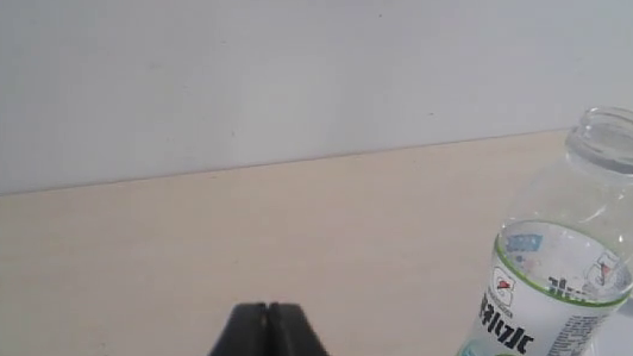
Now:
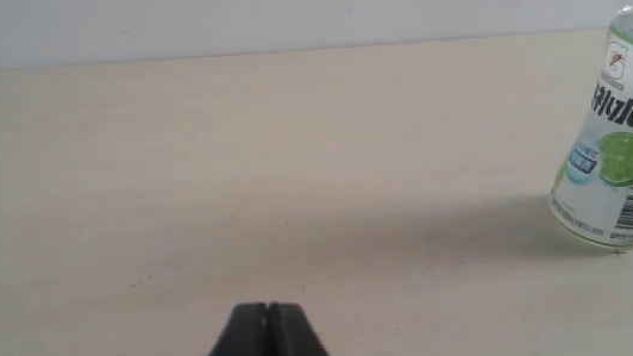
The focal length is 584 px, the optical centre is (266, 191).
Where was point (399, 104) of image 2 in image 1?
[286, 252]
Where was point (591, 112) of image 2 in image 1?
[480, 324]
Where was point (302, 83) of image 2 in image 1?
[183, 226]
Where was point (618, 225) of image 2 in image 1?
out of view
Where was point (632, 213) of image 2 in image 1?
out of view
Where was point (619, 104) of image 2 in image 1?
[508, 329]
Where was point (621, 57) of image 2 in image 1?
[509, 287]
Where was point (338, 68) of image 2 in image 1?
[222, 201]
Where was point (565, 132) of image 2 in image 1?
[453, 287]
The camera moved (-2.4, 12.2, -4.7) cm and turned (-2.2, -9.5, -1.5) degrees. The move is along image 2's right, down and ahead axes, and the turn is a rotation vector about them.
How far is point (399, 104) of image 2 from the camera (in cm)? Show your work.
Match in image 1: (286, 252)
Lens distortion: small
Corrected for the turn = (286, 252) rotated by (2.2, 9.5, 1.5) degrees = (383, 232)
Shift in y = 232 − 104 = 128 px
Pixels from centre = 232 − 191 = 41 px
Depth = (focal length × move down − pixels from centre × move ahead) / shift = (584 × 12.2 − 41 × (-4.7)) / 128 = (7124.8 − (-192.7)) / 128 = 7317.5 / 128 = 57.2 cm
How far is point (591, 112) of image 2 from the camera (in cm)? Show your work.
Match in image 1: (480, 324)
Lens distortion: small
Corrected for the turn = (480, 324) rotated by (2.2, 9.5, 1.5) degrees = (592, 317)
Shift in y = 317 − 112 = 205 px
Pixels from centre = 317 − 191 = 126 px
Depth = (focal length × move down − pixels from centre × move ahead) / shift = (584 × 12.2 − 126 × (-4.7)) / 205 = (7124.8 − (-592.2)) / 205 = 7717 / 205 = 37.6 cm
